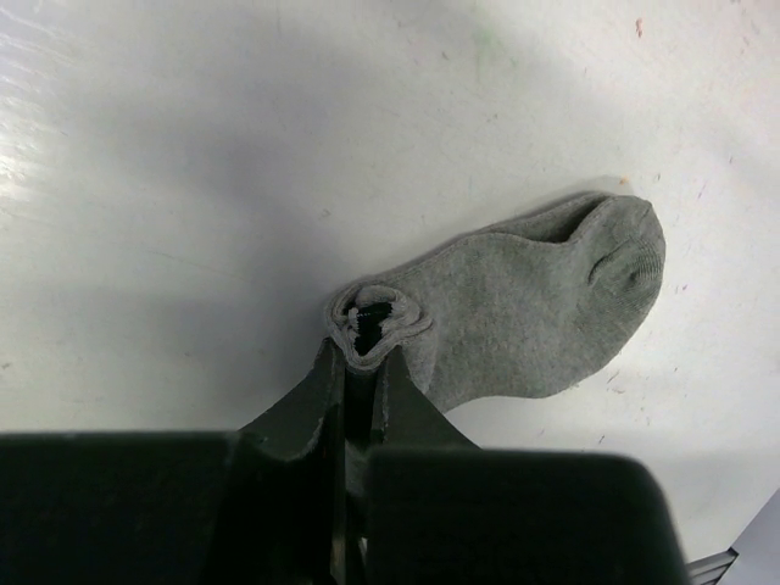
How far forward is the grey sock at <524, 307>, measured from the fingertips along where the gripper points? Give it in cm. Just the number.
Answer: 3.4
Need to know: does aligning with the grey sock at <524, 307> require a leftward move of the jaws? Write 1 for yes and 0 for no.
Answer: 0
